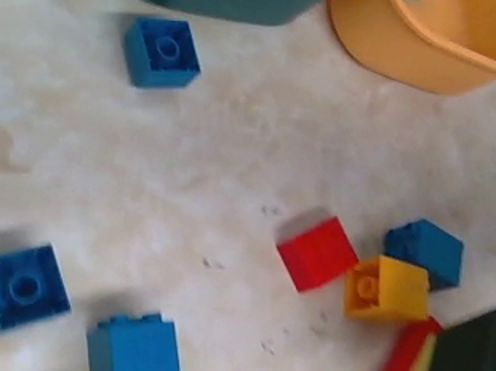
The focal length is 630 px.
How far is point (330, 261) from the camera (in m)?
0.36
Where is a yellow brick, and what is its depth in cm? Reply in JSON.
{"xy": [384, 290], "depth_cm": 36.1}
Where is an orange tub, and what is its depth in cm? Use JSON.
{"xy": [471, 34], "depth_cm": 50.9}
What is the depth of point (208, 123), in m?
0.36
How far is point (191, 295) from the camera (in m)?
0.33
